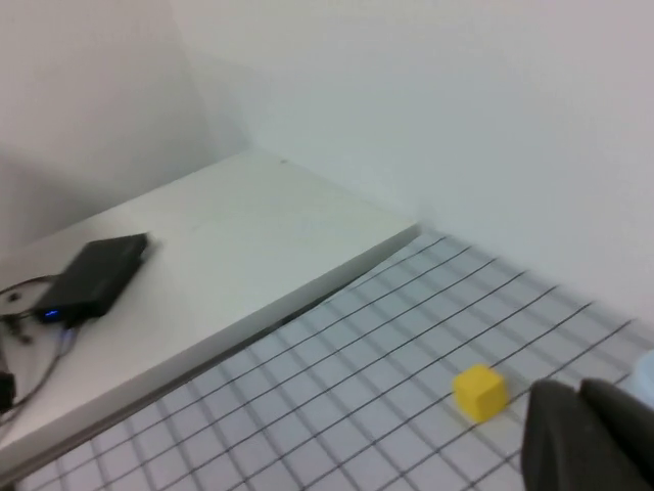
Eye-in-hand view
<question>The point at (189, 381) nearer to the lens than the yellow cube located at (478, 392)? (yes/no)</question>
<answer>no</answer>
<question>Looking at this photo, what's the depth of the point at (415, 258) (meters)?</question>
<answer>That's 0.883 meters.</answer>
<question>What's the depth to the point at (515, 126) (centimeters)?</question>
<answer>I'd say 70.2 centimeters.</answer>
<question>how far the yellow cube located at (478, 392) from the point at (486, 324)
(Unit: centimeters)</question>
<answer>The distance is about 15.2 centimeters.</answer>
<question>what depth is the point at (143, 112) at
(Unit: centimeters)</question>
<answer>Looks like 142.9 centimeters.</answer>
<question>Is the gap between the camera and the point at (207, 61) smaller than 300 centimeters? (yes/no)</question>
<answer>yes</answer>
